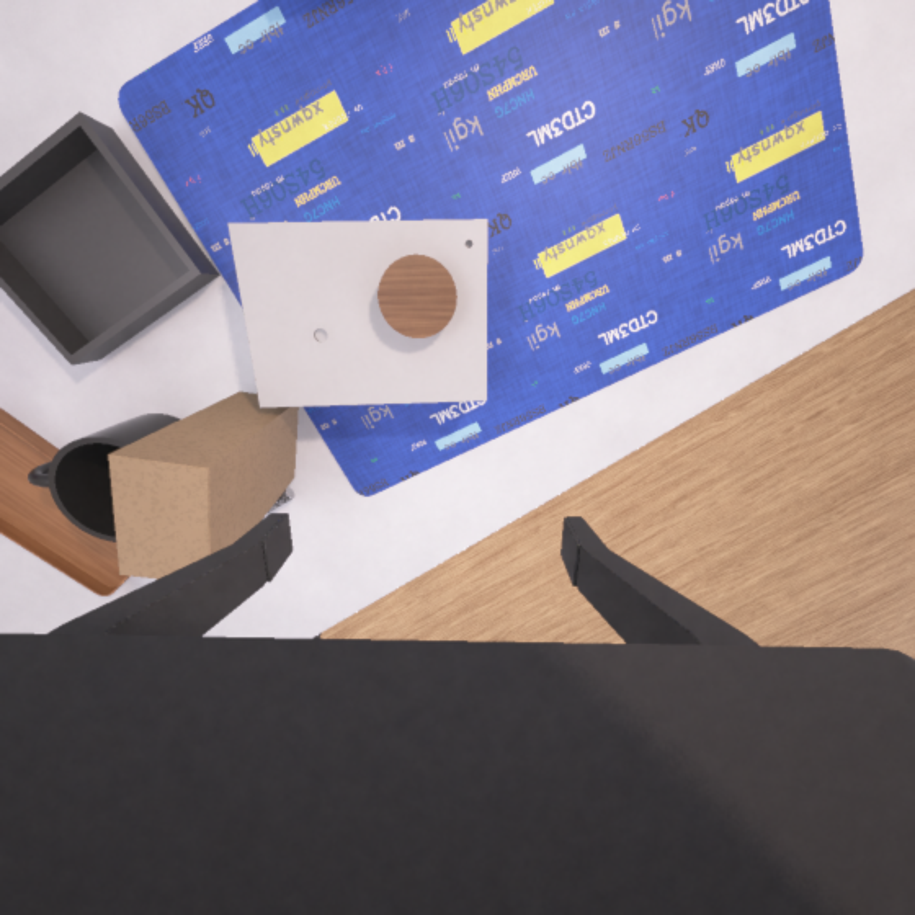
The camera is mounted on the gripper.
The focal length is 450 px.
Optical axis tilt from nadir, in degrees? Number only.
20

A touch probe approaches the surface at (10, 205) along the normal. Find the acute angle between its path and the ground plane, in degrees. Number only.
1

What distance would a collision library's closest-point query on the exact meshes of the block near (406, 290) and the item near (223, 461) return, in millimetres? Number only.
7

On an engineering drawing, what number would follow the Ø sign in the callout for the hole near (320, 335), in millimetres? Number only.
9

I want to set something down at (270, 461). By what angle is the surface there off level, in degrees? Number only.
90

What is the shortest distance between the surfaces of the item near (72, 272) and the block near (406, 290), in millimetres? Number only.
39

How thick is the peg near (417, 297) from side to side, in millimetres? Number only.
49

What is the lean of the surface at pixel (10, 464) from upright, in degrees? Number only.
90

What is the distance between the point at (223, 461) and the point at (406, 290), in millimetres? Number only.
146

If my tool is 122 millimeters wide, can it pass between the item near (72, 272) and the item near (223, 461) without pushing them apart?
No.

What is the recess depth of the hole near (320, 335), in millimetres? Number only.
5

